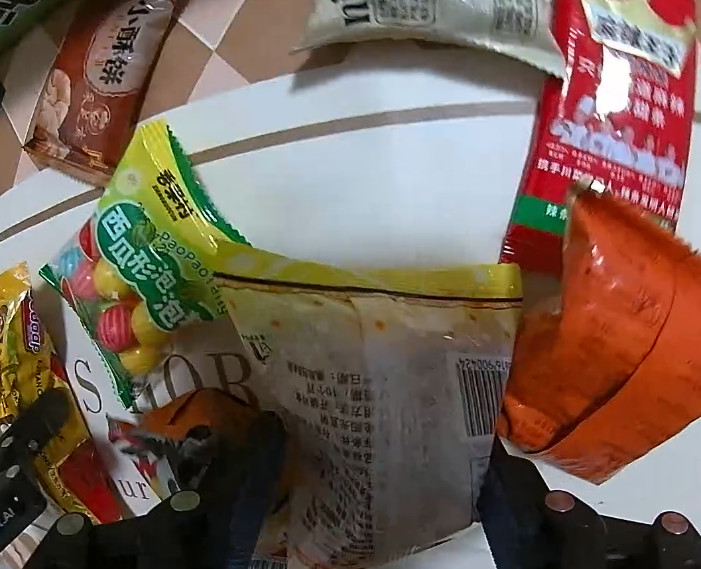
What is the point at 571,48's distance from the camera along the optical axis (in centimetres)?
9.5

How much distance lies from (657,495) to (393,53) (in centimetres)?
20.4

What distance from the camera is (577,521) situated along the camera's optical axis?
56 millimetres

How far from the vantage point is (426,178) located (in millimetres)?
123

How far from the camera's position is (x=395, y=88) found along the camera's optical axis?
11.9cm

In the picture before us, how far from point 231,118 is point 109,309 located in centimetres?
8.1

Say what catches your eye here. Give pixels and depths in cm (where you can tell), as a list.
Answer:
- orange bag (626, 344)
- yellow top strip (418, 282)
- red packet (619, 98): 9.5 cm

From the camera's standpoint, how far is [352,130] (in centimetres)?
12.4

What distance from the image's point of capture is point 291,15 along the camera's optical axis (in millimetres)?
116

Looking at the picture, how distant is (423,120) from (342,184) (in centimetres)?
3.3

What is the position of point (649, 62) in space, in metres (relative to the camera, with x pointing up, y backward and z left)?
(0.074, -0.090, -0.093)

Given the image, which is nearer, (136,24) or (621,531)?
(621,531)

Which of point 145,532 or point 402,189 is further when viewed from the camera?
point 402,189

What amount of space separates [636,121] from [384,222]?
0.088m

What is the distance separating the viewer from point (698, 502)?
11.9 centimetres

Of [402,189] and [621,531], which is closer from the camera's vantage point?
[621,531]

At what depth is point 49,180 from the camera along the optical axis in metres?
0.144

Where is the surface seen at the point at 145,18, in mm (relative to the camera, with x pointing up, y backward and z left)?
(103, -118, 80)
